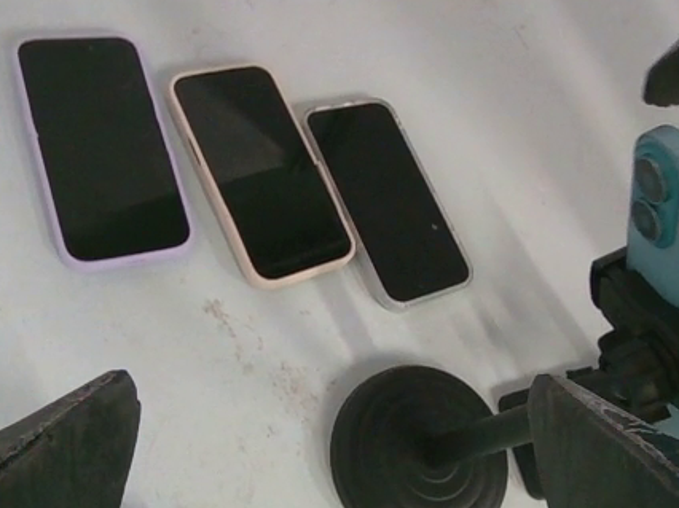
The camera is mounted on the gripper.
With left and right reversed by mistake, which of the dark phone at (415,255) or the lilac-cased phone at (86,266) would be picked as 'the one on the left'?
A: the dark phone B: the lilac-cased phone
A
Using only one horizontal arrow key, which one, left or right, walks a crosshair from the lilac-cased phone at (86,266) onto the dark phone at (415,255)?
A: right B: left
A
